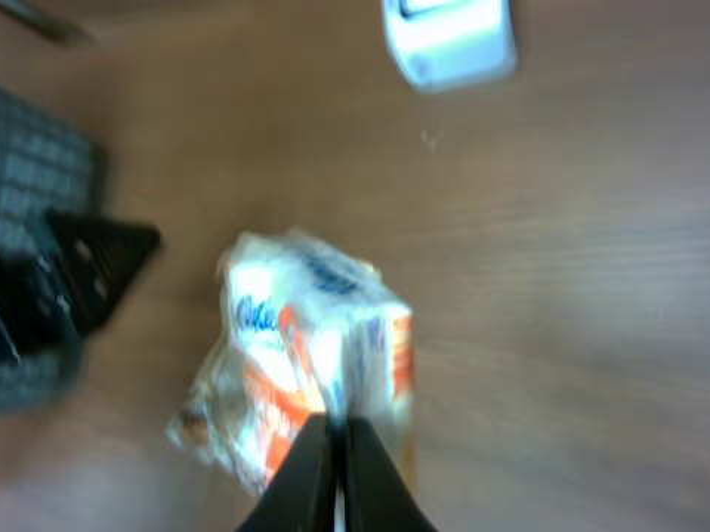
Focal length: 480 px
which nearer the spot at (404, 49) or the spot at (12, 108)	The spot at (404, 49)
the spot at (564, 408) distance from viewpoint	35 cm
the spot at (524, 79) camera range	40 cm
greater camera distance (the spot at (443, 432), the spot at (222, 225))	The spot at (222, 225)
